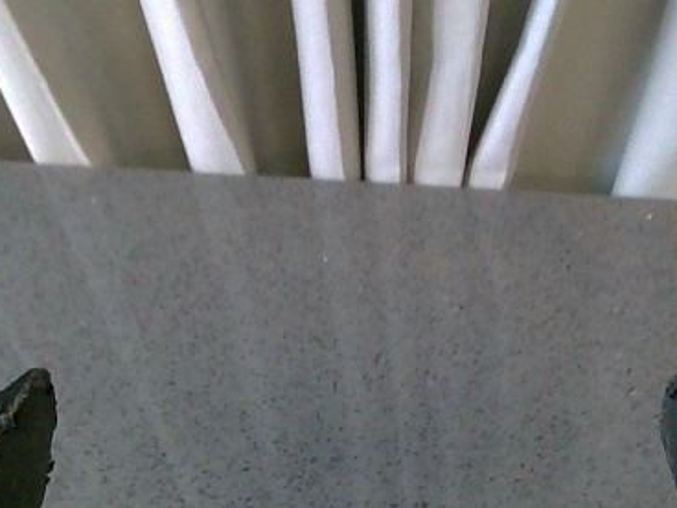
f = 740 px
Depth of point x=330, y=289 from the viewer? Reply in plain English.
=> From the viewpoint of this photo, point x=330, y=289 is 18.4 in away.
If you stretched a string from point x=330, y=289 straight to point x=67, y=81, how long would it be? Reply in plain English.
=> Taking depth into account, point x=330, y=289 and point x=67, y=81 are 9.9 in apart.
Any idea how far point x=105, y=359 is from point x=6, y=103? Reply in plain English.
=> As the crow flies, point x=105, y=359 to point x=6, y=103 is 9.4 in.
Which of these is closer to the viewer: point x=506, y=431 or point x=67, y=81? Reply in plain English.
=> Of point x=506, y=431 and point x=67, y=81, the one in front from the camera's view is point x=506, y=431.
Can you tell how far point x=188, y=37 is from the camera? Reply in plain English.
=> The camera is separated from point x=188, y=37 by 18.1 in.
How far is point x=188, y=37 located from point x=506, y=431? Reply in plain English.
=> Point x=506, y=431 lies at a distance from point x=188, y=37 of about 11.9 in.
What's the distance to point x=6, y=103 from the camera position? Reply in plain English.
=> The picture puts point x=6, y=103 at a depth of 21.5 in.
